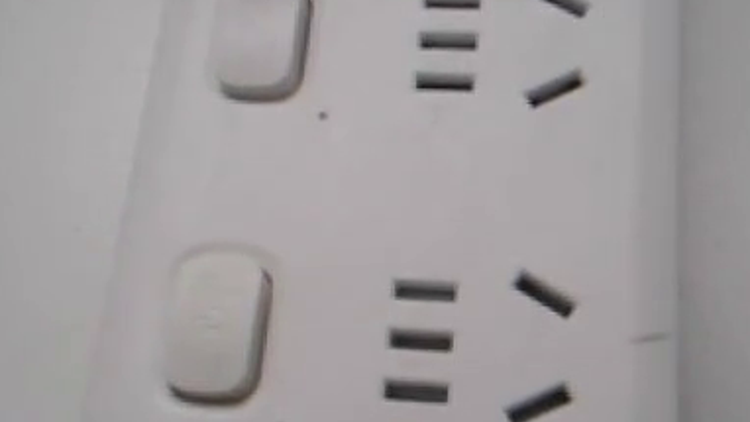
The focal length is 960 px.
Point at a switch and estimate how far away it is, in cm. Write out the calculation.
Location: (266, 4)
Endpoints: (213, 29), (306, 41)
Span in pixels = sqrt((306 - 213)**2 + (41 - 29)**2) = 94 px
True span ~ 1.3 cm
Depth = focal length * true span / span in pixels = 960 * 1.3 / 94 = 13.3 cm
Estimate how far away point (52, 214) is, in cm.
16.0
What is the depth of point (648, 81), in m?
0.124
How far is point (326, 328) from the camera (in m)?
0.116
